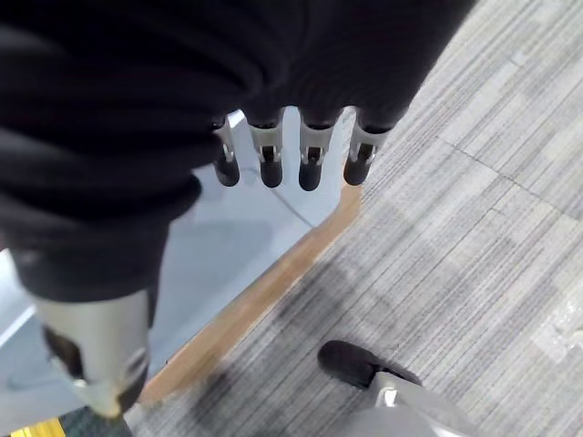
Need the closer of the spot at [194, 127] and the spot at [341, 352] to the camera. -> The spot at [194, 127]
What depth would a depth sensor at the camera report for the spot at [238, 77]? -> Approximately 62 millimetres
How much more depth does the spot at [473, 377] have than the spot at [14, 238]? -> Approximately 405 millimetres
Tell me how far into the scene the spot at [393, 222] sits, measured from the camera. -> Approximately 567 millimetres
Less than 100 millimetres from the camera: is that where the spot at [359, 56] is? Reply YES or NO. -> YES
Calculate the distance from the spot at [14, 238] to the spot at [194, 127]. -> Approximately 52 millimetres
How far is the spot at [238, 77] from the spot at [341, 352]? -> Approximately 532 millimetres
